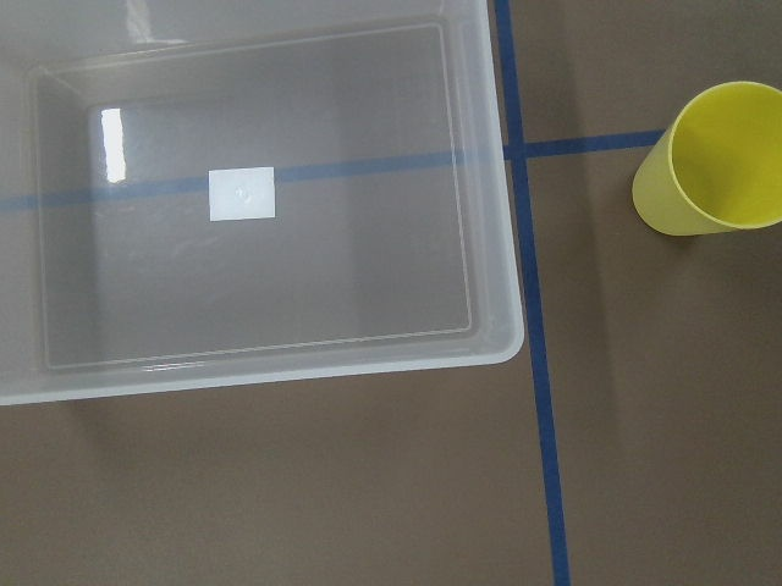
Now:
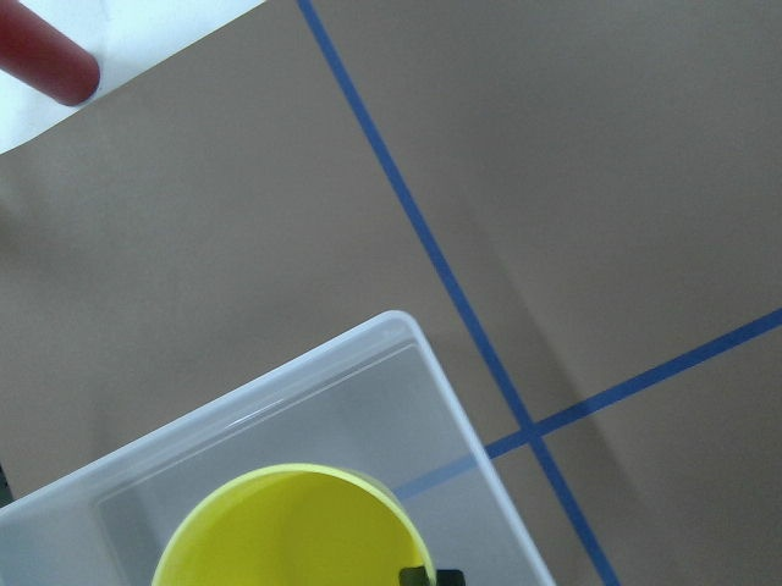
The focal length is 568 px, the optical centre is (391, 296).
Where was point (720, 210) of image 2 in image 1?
out of view
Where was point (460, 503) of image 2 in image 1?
[421, 194]
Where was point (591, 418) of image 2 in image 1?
[583, 156]
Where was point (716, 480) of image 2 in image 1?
[677, 252]
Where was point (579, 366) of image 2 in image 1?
[591, 104]
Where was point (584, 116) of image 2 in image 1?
out of view
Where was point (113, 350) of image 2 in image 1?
out of view
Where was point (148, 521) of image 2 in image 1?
[91, 111]
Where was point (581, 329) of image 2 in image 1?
[607, 69]
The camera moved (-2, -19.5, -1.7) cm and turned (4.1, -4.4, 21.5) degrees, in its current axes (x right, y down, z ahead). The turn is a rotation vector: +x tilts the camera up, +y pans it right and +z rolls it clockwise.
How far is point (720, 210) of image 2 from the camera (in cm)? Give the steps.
In image 1: out of view, so can't triangulate
Depth ≈ 39.1 cm
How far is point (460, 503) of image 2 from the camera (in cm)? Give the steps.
In image 1: (421, 194)
Lens distortion: small
Without the rotation = (421, 194) rotated by (-4.1, 4.4, -21.5) degrees = (432, 222)
Shift in y = 222 - 503 = -281 px
Pixels from centre = 222 - 296 = -74 px
Depth = (focal length * move down - pixels from centre * move ahead) / shift = (568 * (-19.5) - (-74) * (-1.7)) / (-281) = (-11076 - 125.8) / (-281) = -11201.8 / (-281) = 39.9 cm
